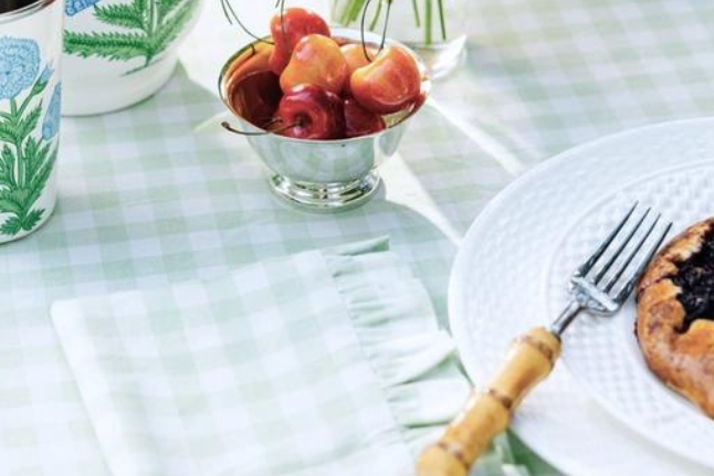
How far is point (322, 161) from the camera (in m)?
1.16
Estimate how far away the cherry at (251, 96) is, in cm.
117.5
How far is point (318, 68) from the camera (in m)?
1.15
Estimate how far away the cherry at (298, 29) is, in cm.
117.1
